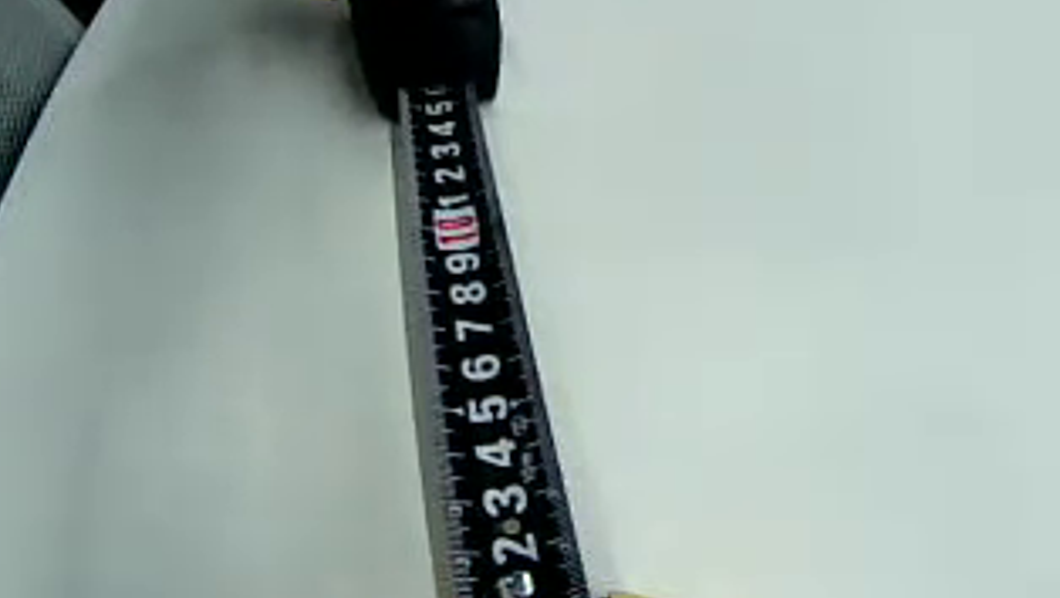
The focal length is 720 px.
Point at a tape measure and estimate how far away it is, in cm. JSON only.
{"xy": [511, 562], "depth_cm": 11.9}
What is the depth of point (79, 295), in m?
0.186
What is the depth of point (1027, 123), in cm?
20.5
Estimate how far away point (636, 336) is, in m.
0.165
